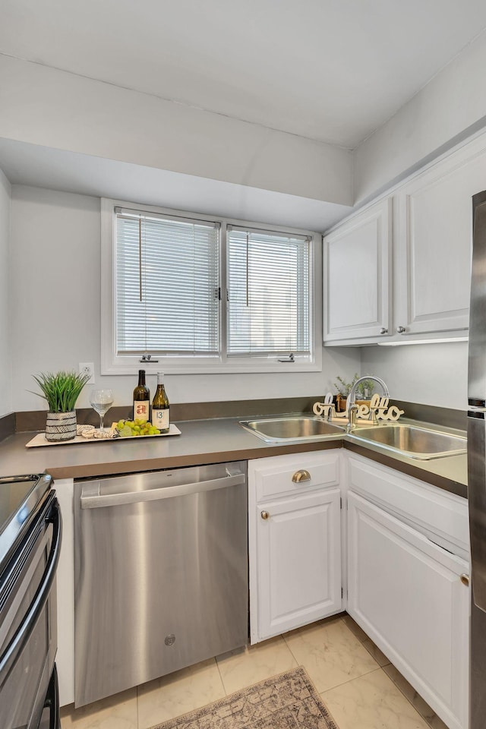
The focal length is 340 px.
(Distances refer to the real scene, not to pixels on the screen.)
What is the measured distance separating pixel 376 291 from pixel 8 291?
1.82 metres

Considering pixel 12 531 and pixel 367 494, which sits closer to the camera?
pixel 12 531

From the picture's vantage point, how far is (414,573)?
1185mm

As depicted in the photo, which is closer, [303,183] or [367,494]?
[367,494]

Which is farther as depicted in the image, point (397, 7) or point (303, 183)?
point (303, 183)

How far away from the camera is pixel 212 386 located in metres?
2.05

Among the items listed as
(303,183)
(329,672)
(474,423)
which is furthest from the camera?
(303,183)

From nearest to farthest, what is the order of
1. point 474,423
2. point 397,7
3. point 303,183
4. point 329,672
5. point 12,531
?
point 12,531 → point 474,423 → point 397,7 → point 329,672 → point 303,183

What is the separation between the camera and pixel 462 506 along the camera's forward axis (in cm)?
102

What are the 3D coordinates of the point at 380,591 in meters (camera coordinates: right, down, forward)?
(0.55, 0.90, 1.35)

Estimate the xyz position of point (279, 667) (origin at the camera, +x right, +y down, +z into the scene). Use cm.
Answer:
(15, 125, 141)

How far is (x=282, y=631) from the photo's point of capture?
1.47 meters

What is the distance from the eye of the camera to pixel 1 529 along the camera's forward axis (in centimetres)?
69

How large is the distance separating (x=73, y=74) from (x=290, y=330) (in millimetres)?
1637

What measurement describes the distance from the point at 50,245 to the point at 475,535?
6.85ft

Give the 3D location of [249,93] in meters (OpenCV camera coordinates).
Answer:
(0.03, -1.18, 1.48)

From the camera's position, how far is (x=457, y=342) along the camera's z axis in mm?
1722

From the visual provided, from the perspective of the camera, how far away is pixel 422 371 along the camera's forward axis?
193cm

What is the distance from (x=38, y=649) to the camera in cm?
80

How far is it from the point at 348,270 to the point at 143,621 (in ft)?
6.34

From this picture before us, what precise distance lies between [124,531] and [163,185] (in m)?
1.54

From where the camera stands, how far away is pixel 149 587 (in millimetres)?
1244

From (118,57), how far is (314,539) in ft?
6.96
